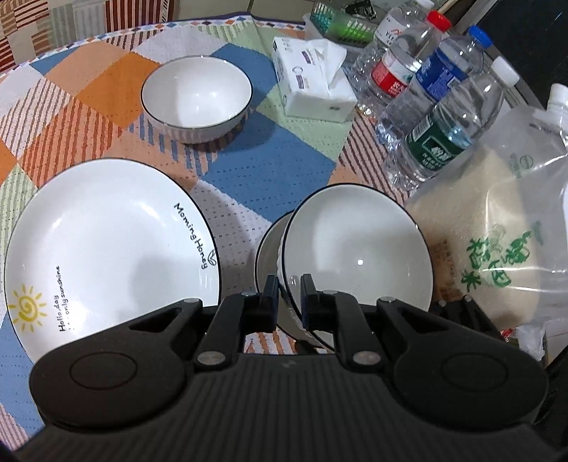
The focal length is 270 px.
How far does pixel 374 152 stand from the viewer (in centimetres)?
36.3

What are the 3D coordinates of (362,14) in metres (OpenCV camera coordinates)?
(0.150, -0.404, 0.389)

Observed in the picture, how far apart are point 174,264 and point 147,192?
0.215 ft

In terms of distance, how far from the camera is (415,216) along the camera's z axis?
12.21 inches

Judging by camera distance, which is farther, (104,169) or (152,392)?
(104,169)

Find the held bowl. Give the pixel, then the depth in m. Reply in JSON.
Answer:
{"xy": [355, 249], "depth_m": 0.197}

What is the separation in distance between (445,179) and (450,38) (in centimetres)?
17.8

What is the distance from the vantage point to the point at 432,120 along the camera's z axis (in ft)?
0.827

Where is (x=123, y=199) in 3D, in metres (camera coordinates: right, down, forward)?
(-0.145, -0.018, 0.202)

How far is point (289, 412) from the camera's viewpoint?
0.140 feet

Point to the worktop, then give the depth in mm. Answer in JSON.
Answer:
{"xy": [270, 153], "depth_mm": 303}

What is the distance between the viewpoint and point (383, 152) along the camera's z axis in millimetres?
367

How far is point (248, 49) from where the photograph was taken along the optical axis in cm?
37.1

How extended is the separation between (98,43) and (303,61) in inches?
14.36

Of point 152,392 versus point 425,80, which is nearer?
point 152,392

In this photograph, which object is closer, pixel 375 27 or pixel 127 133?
pixel 127 133

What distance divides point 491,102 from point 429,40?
0.118 m

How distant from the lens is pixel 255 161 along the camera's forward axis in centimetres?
29.3

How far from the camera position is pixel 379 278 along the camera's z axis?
0.642ft
